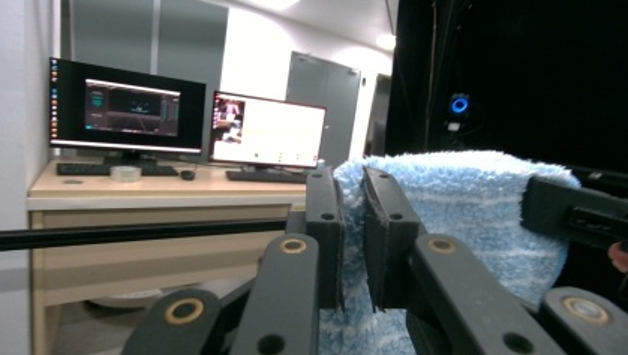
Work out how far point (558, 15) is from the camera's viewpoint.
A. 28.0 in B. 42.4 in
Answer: B
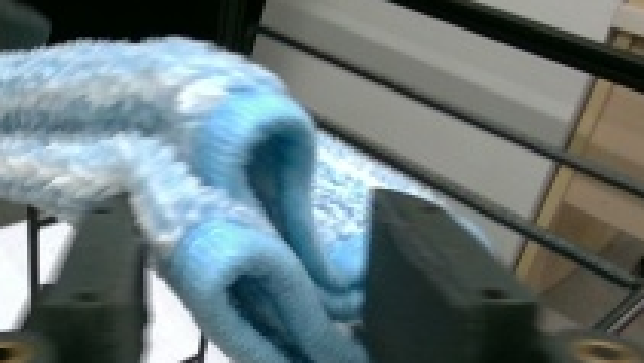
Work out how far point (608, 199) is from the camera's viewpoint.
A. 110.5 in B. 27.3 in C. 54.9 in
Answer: C
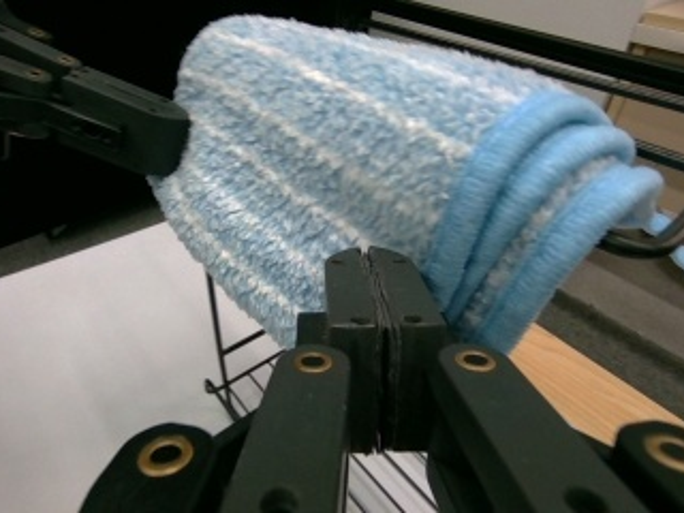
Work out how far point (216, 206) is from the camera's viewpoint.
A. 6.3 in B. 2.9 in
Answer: A
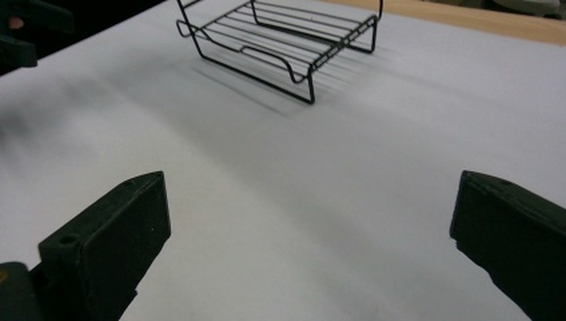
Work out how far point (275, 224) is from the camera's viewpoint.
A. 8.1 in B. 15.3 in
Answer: A
